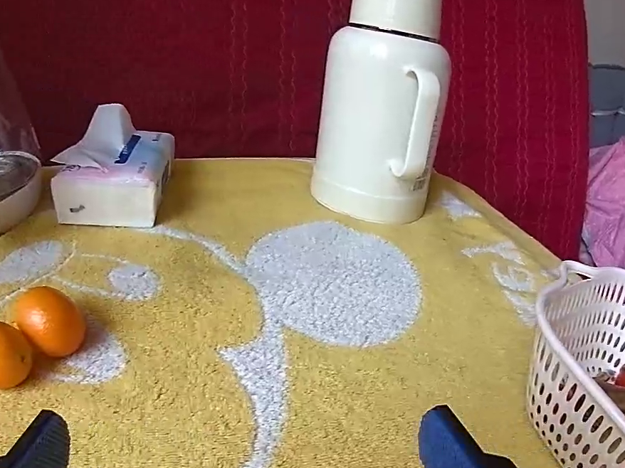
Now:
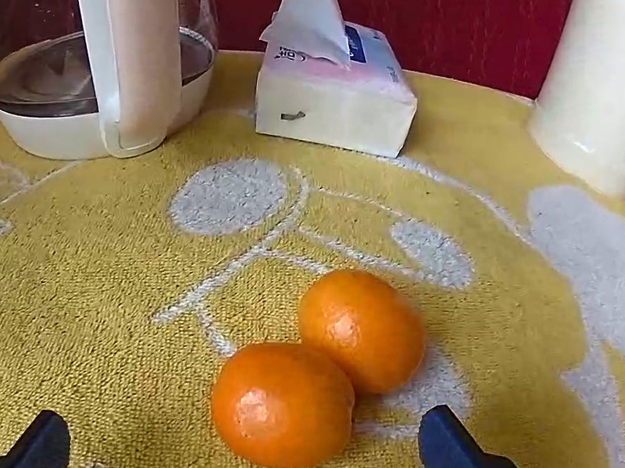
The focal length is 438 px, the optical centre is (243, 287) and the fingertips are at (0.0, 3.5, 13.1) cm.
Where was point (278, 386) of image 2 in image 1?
out of view
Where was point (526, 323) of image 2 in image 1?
[195, 319]
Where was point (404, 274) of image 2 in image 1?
[101, 295]
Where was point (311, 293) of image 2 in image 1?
[20, 301]
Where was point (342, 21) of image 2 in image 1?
[129, 133]
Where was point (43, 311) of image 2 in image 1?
out of view
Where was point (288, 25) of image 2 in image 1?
[82, 144]
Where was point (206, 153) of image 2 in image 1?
[21, 240]
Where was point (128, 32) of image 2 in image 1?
out of view
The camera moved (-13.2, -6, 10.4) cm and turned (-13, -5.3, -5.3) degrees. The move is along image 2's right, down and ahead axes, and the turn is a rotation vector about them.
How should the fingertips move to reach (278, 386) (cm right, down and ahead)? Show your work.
Same point in image 1: out of view, so can't triangulate
Depth by eye ≈ 11.4 cm
Right of the camera = (x - centre x) * depth / focal length = (278 - 243) * 11.4 / 438 = 0.9 cm
Down from the camera = (y - centre y) * depth / focal length = (386 - 287) * 11.4 / 438 = 2.6 cm
Offset = (right, down, depth) - fingertips = (0.9, 2.6, 11.4) - (0.0, 3.5, 13.1) = (0.9, -0.9, -1.7) cm
If I closed now, would that point be between the fingertips? maybe
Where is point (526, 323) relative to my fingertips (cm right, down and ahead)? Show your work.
Same point in image 1: (195, 319)
Lens distortion: too large to triangulate
Depth by eye ≈ 16.9 cm
Right of the camera ≈ 12.9 cm
Down from the camera ≈ 1.7 cm
Offset = (right, down, depth) - fingertips = (12.9, 1.7, 16.9) - (0.0, 3.5, 13.1) = (12.9, -1.8, 3.8) cm
If I closed now, would that point be between the fingertips? no
